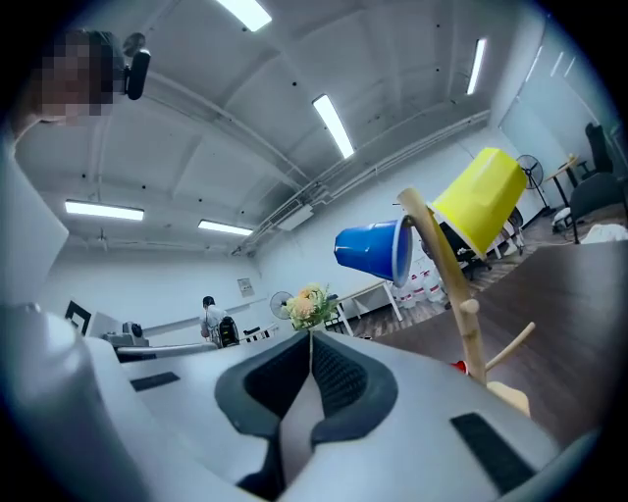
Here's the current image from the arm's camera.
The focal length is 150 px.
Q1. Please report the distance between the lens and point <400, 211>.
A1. Point <400, 211> lies at roughly 2827 millimeters from the camera.

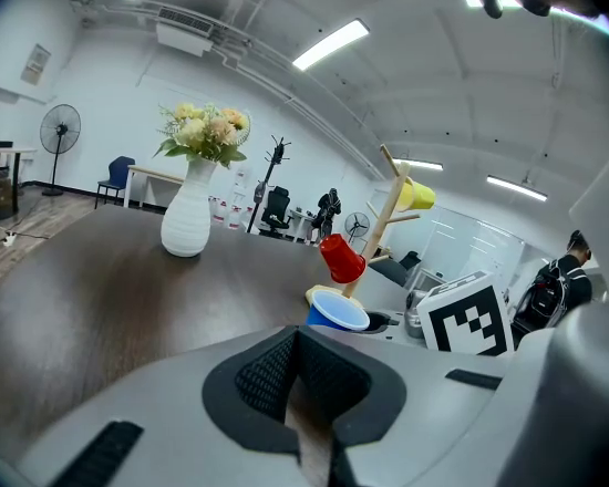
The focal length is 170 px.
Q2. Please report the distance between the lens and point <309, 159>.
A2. Point <309, 159> lies at roughly 3637 millimeters from the camera.

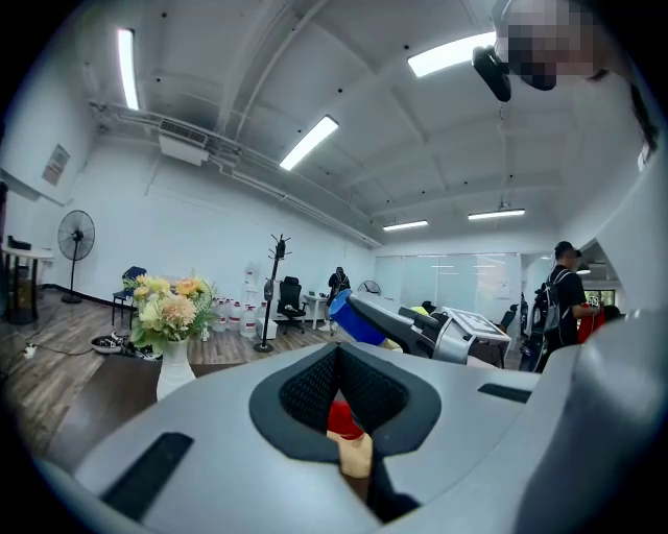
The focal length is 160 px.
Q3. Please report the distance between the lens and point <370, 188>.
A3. Point <370, 188> lies at roughly 3813 millimeters from the camera.

